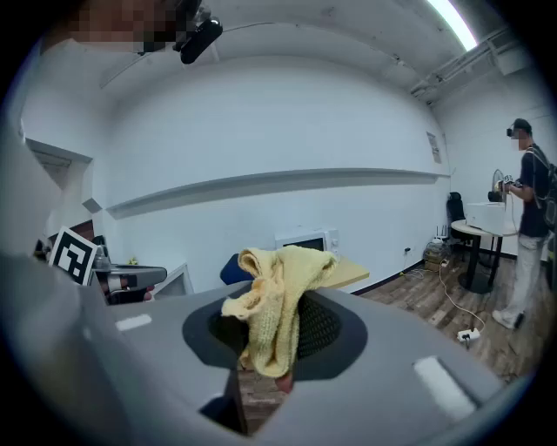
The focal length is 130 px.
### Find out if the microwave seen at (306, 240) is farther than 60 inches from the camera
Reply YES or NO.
NO

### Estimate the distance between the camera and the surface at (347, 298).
2.9 inches

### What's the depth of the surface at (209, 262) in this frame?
47.3 inches

